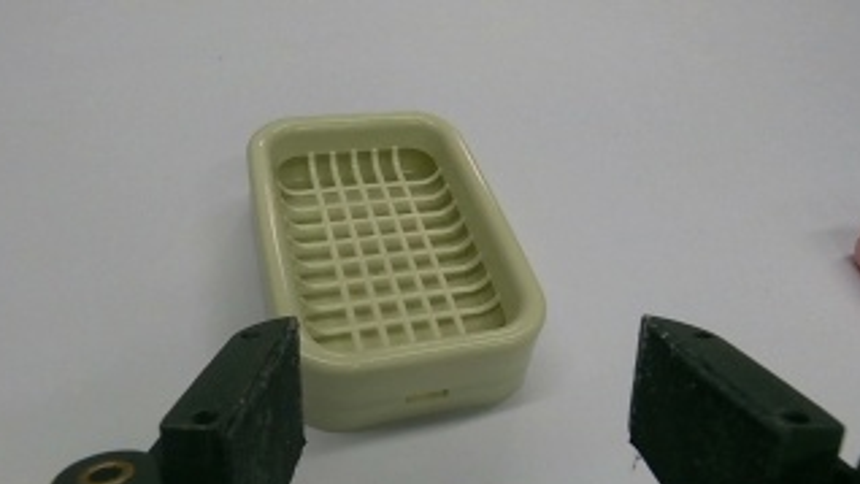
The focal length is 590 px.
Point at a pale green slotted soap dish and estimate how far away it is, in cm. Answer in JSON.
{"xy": [398, 274], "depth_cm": 20.8}
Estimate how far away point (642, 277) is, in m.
0.245
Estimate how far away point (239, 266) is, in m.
0.225
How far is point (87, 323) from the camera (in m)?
0.202
